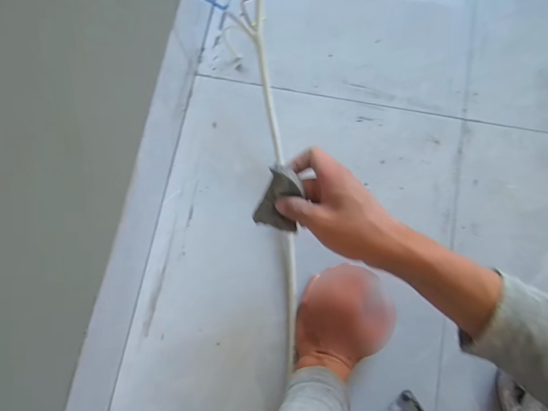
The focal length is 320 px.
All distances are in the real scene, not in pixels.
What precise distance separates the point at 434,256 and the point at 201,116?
366 millimetres

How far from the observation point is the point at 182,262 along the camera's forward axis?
439 millimetres

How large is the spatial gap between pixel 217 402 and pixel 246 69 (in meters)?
0.463

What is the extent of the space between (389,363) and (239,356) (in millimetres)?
192

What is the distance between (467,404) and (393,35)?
53.6 centimetres

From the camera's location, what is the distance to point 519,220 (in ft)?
1.439

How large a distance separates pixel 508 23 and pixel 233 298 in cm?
58.2

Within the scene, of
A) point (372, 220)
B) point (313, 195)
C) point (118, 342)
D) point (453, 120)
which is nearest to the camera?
point (372, 220)

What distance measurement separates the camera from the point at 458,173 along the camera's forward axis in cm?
45.4

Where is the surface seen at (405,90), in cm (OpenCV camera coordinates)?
(19.6, -17.1, 47.7)

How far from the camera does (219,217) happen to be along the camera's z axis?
17.66 inches

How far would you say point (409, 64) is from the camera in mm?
487

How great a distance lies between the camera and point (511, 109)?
18.52 inches

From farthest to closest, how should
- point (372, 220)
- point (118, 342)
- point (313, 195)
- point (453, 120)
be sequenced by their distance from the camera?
point (453, 120) > point (118, 342) > point (313, 195) > point (372, 220)

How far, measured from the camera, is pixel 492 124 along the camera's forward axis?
0.464 m

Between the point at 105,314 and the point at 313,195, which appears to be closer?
the point at 313,195

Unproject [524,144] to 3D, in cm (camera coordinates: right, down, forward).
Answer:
(35.2, -8.6, 45.1)

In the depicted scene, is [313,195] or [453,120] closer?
[313,195]

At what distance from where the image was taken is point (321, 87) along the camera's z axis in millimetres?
482

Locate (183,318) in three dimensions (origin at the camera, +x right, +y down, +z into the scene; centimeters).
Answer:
(-12.0, 15.0, 42.6)

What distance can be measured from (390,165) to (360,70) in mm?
155

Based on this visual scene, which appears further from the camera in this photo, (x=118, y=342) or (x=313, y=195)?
(x=118, y=342)

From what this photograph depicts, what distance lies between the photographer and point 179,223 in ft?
1.465
